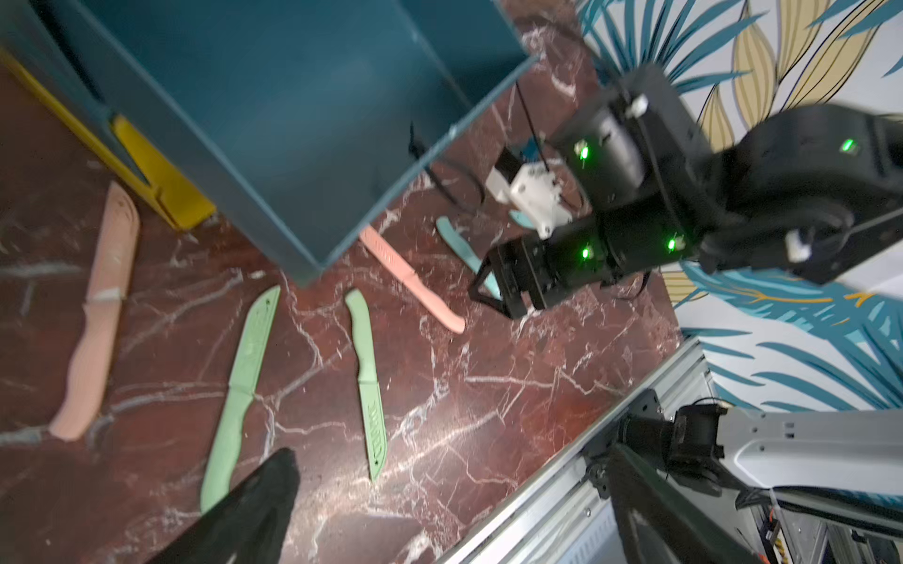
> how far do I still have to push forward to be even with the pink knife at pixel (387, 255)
0.258 m
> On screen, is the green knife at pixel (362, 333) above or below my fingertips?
above
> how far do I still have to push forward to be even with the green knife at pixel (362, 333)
0.195 m
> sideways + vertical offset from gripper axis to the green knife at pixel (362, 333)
left 0.087 m, then down 0.097 m
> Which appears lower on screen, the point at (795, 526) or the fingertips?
the point at (795, 526)
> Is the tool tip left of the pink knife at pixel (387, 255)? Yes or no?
no
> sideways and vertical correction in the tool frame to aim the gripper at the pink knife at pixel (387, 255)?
left 0.069 m, then down 0.045 m
